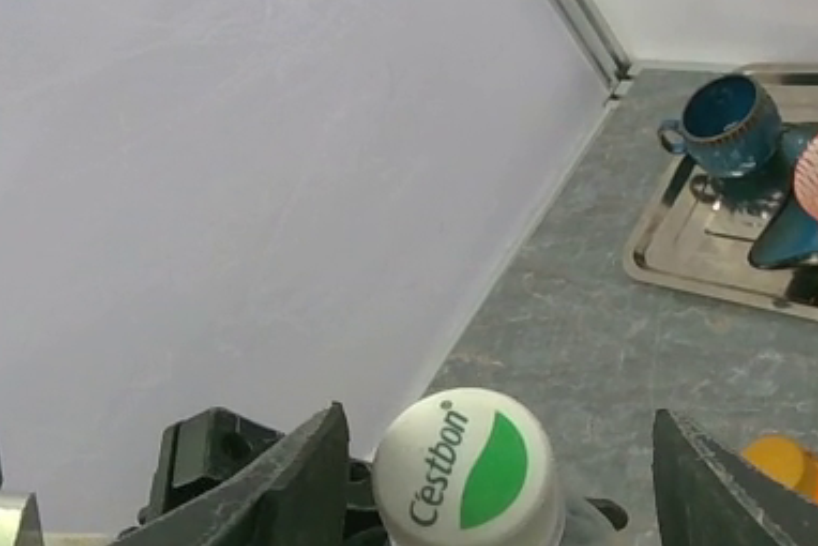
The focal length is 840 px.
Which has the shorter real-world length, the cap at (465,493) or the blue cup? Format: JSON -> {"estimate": "cap"}
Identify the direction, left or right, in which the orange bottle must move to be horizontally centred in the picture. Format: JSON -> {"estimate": "left"}
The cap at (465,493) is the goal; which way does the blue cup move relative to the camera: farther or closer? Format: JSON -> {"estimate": "closer"}
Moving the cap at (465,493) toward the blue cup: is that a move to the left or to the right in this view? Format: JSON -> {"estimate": "right"}
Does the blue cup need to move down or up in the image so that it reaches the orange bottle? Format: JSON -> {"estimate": "down"}
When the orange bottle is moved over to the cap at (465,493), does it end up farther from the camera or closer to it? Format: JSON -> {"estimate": "closer"}
